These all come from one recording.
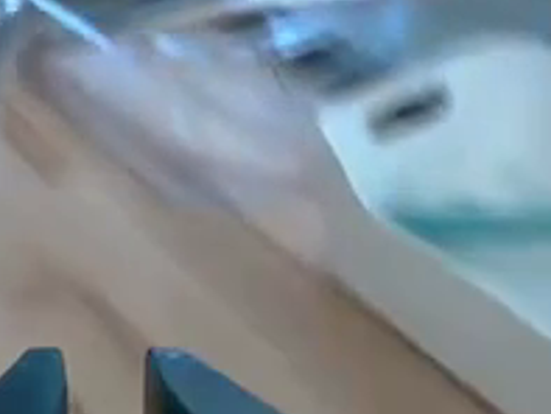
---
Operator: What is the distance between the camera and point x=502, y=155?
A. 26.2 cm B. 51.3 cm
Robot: B
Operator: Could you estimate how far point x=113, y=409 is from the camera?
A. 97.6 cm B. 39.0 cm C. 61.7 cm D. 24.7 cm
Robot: B
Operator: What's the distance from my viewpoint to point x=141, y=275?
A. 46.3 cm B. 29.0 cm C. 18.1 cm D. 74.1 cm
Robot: A
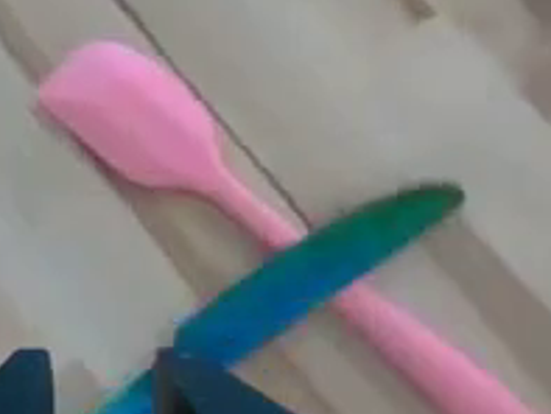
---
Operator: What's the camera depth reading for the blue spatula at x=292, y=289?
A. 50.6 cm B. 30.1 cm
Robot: B
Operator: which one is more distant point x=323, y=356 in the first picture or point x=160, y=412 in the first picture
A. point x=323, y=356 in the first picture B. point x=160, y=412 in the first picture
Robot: A
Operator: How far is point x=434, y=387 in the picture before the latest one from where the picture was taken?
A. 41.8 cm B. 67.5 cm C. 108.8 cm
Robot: A
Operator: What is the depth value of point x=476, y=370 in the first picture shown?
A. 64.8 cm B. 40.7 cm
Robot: B
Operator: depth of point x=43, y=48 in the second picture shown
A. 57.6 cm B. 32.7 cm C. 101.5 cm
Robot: B
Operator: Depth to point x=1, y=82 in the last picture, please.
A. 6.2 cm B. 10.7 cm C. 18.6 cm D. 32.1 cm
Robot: D
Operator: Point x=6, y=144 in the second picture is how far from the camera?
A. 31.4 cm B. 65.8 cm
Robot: A
